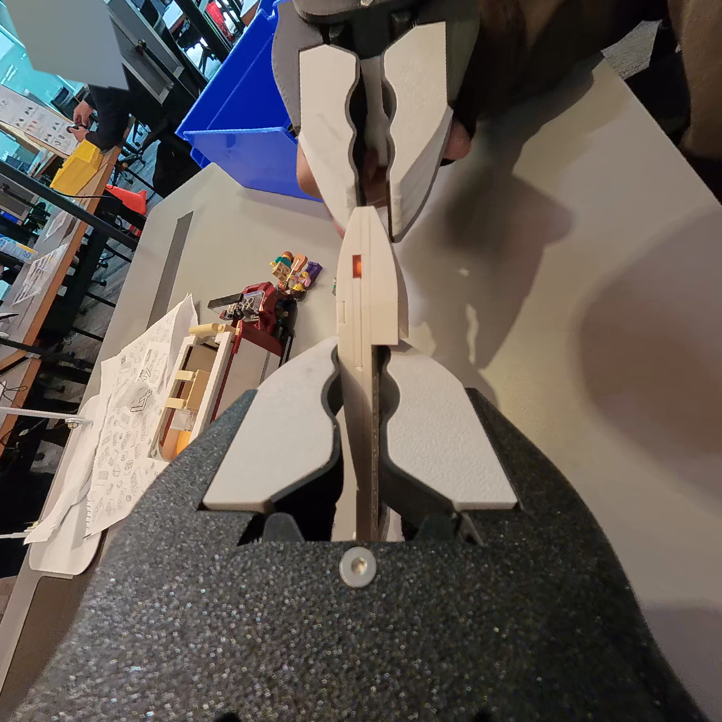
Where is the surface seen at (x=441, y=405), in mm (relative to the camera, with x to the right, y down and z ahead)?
(23, 13, 88)

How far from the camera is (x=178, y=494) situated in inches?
2.54

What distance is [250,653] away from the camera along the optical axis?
0.041 meters

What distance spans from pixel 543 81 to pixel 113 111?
7.819 ft

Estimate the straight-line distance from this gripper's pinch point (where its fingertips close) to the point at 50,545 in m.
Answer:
0.512

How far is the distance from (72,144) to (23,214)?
597 millimetres

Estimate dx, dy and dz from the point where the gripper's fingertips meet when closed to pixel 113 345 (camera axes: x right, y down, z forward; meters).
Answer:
(-0.424, -0.018, 0.376)

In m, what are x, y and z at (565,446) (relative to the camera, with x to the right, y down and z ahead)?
(0.113, 0.047, 0.167)

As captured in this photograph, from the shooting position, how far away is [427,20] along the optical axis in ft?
0.429

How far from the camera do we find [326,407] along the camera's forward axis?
90 mm

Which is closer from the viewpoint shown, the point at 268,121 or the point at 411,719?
the point at 411,719

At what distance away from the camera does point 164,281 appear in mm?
510

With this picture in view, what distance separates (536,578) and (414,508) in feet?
0.087

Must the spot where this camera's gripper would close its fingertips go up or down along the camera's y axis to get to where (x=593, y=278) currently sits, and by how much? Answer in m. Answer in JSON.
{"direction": "up", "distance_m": 0.042}

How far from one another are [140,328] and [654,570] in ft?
2.043

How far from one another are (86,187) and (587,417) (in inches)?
102.41

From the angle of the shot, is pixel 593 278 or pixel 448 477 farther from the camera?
pixel 593 278

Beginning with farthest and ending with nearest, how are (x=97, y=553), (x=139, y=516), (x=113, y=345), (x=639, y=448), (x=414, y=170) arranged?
1. (x=113, y=345)
2. (x=97, y=553)
3. (x=639, y=448)
4. (x=414, y=170)
5. (x=139, y=516)

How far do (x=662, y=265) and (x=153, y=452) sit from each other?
0.367 m

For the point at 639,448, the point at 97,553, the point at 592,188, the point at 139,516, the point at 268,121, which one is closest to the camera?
the point at 139,516

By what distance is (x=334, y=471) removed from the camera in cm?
7.2

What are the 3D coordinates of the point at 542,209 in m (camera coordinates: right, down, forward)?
(0.134, -0.112, 0.223)

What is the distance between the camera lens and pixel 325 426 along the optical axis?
81 mm

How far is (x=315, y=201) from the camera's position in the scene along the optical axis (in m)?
0.375

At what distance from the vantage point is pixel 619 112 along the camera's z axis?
0.221m

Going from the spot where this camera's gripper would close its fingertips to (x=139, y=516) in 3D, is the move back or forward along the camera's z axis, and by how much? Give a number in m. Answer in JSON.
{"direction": "back", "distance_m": 0.083}

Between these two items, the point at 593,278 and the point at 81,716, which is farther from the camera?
the point at 593,278
